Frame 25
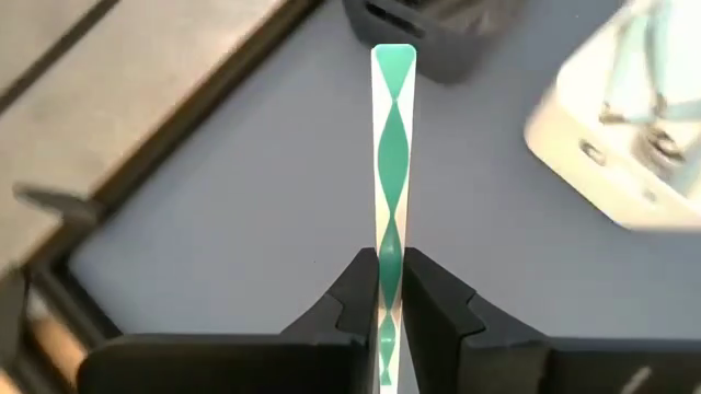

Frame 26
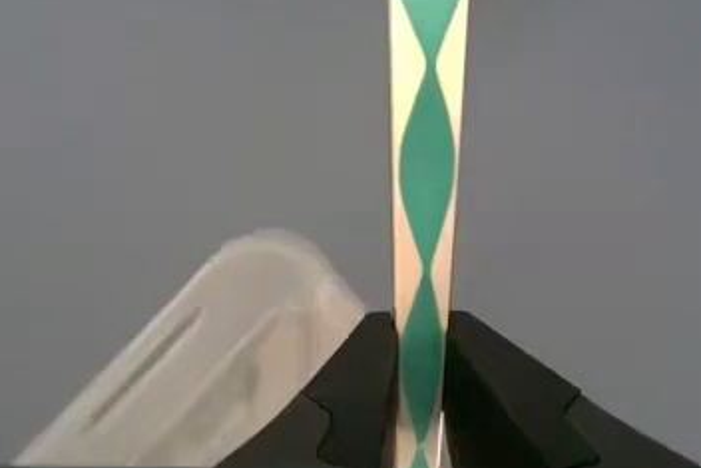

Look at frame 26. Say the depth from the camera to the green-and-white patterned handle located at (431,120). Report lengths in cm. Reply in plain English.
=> Somewhere near 8.1 cm.
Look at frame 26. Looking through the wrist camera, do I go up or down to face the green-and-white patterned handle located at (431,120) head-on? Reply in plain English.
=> That's a move up.
